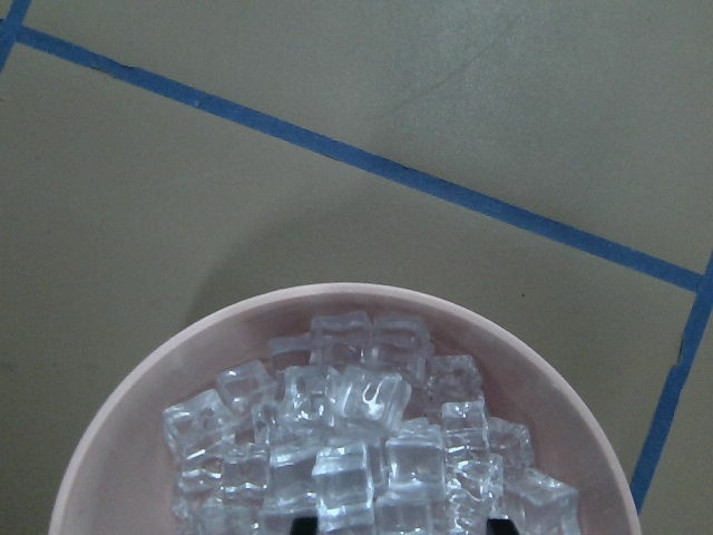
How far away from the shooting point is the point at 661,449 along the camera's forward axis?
26.8 centimetres

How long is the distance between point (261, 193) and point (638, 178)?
0.664 feet

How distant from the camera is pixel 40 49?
11.19 inches

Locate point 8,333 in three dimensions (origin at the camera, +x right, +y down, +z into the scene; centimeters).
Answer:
(-18.8, 3.7, 27.7)

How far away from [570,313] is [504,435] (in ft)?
0.287

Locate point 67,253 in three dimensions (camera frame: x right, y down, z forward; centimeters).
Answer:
(-15.7, -0.7, 27.8)

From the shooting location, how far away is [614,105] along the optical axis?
27.7 cm

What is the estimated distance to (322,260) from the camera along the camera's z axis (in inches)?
10.85

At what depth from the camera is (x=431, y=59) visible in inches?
11.03

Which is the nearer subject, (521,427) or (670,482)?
(521,427)

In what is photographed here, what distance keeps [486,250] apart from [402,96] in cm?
9.5

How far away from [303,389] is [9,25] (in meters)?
0.264

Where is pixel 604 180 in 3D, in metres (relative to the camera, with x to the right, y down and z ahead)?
(0.132, -0.046, 0.275)

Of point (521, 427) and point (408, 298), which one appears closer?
point (408, 298)

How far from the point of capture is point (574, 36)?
279 millimetres

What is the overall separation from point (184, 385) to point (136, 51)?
0.188 metres

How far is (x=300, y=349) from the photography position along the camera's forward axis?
0.220 m

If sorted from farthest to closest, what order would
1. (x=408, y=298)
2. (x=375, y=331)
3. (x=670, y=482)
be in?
(x=670, y=482)
(x=375, y=331)
(x=408, y=298)

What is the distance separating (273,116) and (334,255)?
0.083m

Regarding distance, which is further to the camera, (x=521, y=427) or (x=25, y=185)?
(x=25, y=185)

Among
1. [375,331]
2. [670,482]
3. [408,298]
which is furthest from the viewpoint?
[670,482]

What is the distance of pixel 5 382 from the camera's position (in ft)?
0.903

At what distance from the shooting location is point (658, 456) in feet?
0.879
